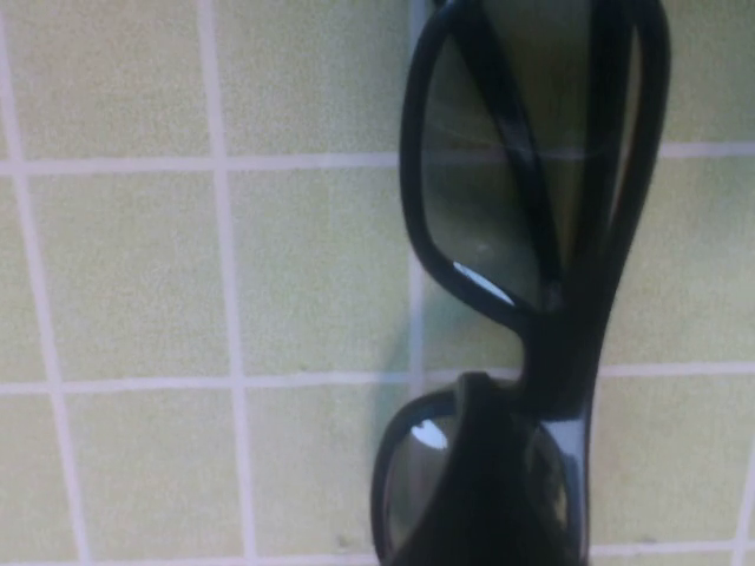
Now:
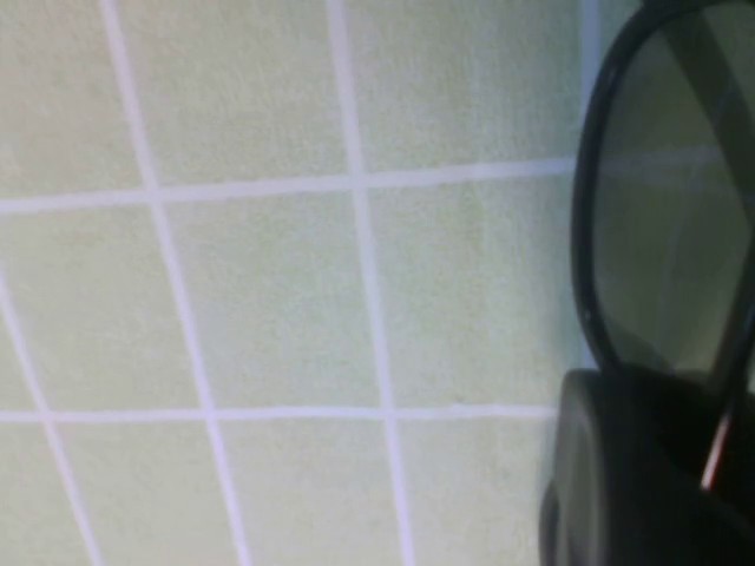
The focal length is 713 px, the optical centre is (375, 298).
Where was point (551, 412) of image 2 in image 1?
[383, 377]
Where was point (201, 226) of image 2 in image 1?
[63, 199]
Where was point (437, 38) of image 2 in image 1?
[293, 45]
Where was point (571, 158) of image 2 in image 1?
[400, 154]
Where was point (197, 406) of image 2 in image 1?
[43, 379]
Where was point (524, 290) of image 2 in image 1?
[361, 267]
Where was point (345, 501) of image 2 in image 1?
[191, 473]
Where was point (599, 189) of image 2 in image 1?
[422, 180]
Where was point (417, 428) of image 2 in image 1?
[264, 396]
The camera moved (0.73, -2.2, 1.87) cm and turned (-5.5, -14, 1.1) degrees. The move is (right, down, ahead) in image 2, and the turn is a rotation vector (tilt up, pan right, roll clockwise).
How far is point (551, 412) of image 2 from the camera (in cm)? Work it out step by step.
Match in image 1: (383, 377)
Lens distortion: small
Corrected for the turn = (383, 377) rotated by (5.5, 14, -1.1) degrees = (562, 308)
Shift in y = 308 - 412 = -104 px
Pixels from centre = 308 - 298 = 10 px
Depth = (focal length * move down - pixels from centre * move ahead) / shift = (713 * (-2.2) - 10 * 1.87) / (-104) = (-1568.6 - 18.7) / (-104) = -1587.3 / (-104) = 15.3 cm
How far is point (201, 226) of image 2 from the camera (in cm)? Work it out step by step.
Match in image 1: (63, 199)
Lens distortion: small
Corrected for the turn = (63, 199) rotated by (5.5, 14, -1.1) degrees = (248, 142)
Shift in y = 142 - 226 = -84 px
Pixels from centre = 142 - 298 = -156 px
Depth = (focal length * move down - pixels from centre * move ahead) / shift = (713 * (-2.2) - (-156) * 1.87) / (-84) = (-1568.6 - (-291.72)) / (-84) = -1276.88 / (-84) = 15.2 cm
